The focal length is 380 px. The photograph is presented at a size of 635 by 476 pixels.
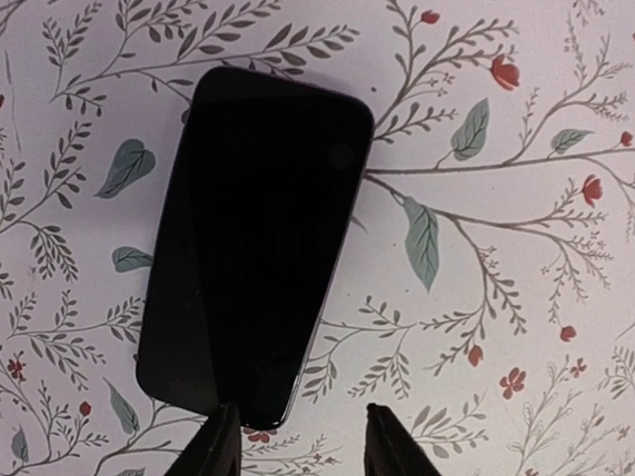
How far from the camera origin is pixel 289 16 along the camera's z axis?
14.1cm

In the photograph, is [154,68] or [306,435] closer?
[154,68]

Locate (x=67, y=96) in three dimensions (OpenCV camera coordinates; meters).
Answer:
(-0.114, -0.065, 0.139)

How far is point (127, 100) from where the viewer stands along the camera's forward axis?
141 millimetres

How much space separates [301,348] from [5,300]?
0.16m

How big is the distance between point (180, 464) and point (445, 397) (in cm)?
13.9

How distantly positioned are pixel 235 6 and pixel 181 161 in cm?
7.2

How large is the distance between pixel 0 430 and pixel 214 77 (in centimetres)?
24.4

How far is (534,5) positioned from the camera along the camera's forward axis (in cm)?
14.4

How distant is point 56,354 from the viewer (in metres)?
0.15

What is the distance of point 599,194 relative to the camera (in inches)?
6.20

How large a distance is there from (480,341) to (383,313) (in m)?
0.05

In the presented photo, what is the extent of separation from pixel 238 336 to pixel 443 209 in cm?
9.9

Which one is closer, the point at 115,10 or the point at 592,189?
the point at 115,10

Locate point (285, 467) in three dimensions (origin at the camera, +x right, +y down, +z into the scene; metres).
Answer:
(-0.015, 0.115, 0.166)

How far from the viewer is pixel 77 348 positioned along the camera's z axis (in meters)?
0.15

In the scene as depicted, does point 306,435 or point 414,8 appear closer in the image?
point 414,8

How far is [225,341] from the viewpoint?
147mm

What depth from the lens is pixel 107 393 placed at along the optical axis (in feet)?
0.51

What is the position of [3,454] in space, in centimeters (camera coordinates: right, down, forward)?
(-20.2, 14.4, 16.0)

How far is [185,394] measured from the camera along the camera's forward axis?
0.492ft
